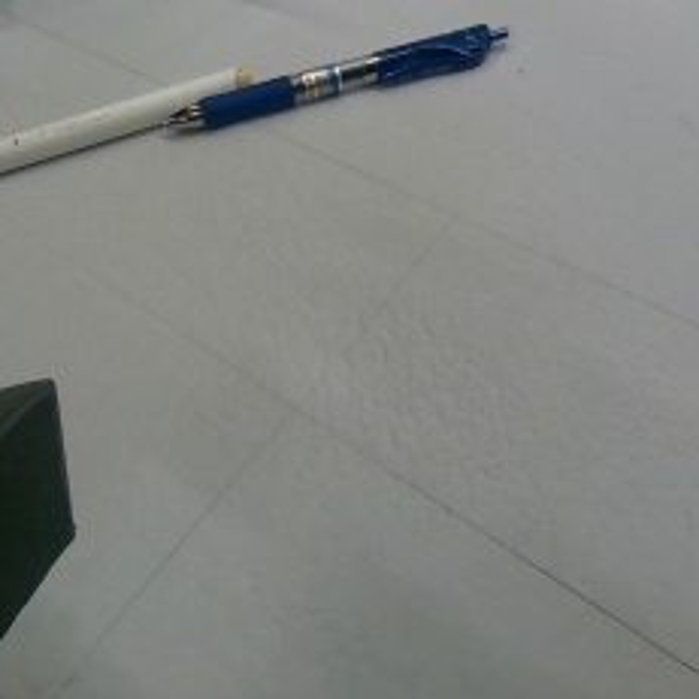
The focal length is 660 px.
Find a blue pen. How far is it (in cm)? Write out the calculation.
Pixel: (446, 52)
Endpoints: (171, 126), (504, 38)
Span in the image = √((504 − 171)² + (126 − 38)²) = 344 px
Actual span ≈ 14.6 cm
Distance = focal length × actual span ÷ span in the image = 660 × 14.6 ÷ 344 = 28.0 cm
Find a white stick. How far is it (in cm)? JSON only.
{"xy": [137, 113], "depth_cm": 27.3}
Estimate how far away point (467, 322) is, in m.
0.208
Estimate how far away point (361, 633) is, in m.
0.165
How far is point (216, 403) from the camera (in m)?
0.203
